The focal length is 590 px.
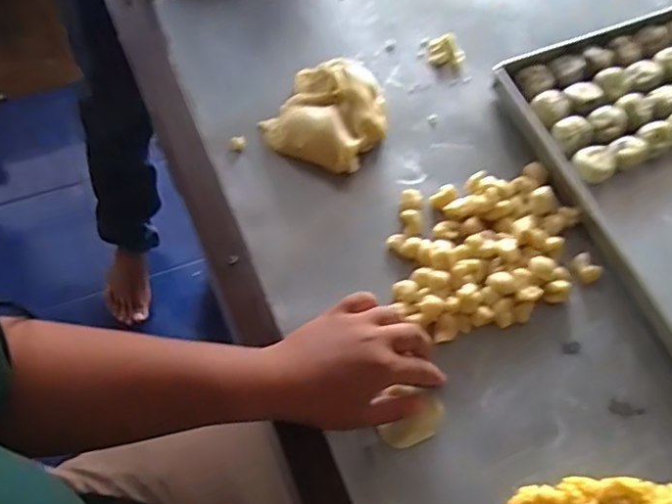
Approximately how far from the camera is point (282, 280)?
564mm

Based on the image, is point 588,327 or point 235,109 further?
point 235,109

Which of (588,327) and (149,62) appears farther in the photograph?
(149,62)

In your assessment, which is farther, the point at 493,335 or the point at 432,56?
the point at 432,56

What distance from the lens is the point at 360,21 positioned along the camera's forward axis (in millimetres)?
734

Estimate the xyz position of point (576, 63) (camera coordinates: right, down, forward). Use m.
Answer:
(0.262, -0.200, 0.676)

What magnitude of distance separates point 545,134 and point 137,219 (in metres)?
0.84

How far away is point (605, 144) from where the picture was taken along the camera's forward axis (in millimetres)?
628

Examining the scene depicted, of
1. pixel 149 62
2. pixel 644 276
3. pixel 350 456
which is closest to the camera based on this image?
pixel 350 456

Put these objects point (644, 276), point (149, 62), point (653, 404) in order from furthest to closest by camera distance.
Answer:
point (149, 62), point (644, 276), point (653, 404)

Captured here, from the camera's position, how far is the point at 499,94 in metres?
0.67

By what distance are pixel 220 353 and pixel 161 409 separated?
59 mm

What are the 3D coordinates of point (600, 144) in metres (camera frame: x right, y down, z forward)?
(0.275, -0.107, 0.629)

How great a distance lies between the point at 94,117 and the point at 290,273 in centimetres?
63.3

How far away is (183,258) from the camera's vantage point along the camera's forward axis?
4.352 feet

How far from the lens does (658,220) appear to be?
60.1cm

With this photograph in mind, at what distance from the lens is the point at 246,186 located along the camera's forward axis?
2.013 feet

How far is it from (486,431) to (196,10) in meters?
0.57

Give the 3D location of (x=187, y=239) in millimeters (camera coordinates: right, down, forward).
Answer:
(-319, -20, 1297)

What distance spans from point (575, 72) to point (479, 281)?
0.908 feet

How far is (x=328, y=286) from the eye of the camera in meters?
0.56

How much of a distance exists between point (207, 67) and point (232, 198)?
0.668ft

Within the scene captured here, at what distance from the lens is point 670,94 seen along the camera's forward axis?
0.66 meters
